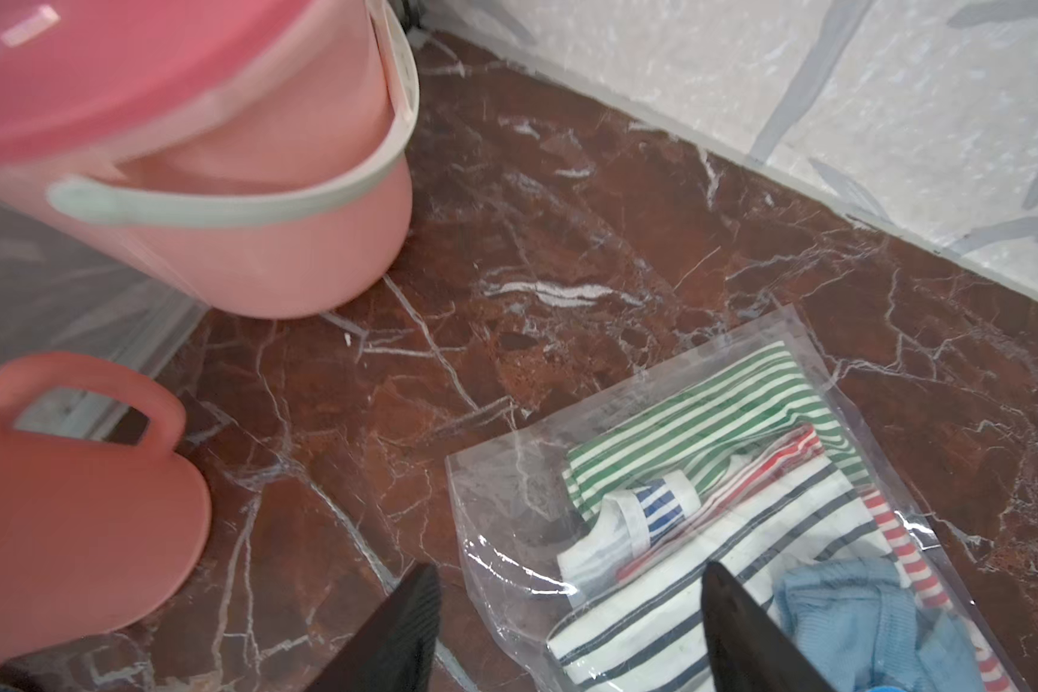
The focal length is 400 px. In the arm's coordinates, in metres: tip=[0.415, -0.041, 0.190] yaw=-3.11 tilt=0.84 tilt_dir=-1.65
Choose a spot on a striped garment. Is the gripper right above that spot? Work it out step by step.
Striped garment: pixel (757, 398)
Spot straight below the gripper: (533, 543)
Gap right in the picture ≈ 0.155 m
Gap up in the picture ≈ 0.087 m
Picture right, in the arm's axes = (cos(yaw), sin(yaw)) = (cos(-3.11), sin(-3.11)) = (-1.000, -0.032)
Picture up, in the arm's axes = (-sin(yaw), cos(yaw)) = (0.032, -1.000)
Move = gap right × picture right + gap up × picture up = 0.155 × (-1.000, -0.032) + 0.087 × (0.032, -1.000) = (-0.152, -0.092) m
Goal = tip + move = (0.415, -0.041) + (-0.152, -0.092) = (0.263, -0.133) m
Distance to move = √((-0.152)² + (-0.092)²) = 0.178 m
Lined up (within 0.02 m)? 0.178 ≥ 0.02, so no
